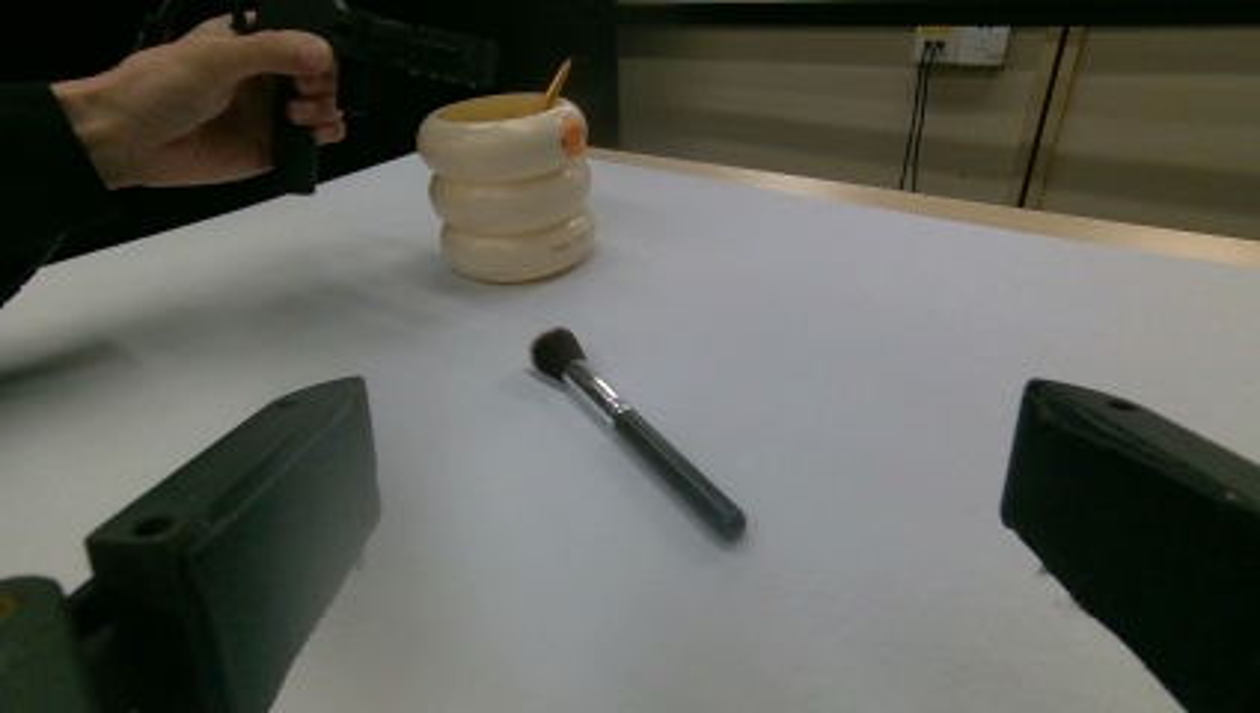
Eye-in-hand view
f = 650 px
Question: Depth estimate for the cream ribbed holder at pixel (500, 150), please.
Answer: Approximately 14.0 inches.

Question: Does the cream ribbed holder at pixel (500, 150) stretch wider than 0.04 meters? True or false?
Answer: True.

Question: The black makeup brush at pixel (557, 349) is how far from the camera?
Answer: Approximately 12.1 inches.

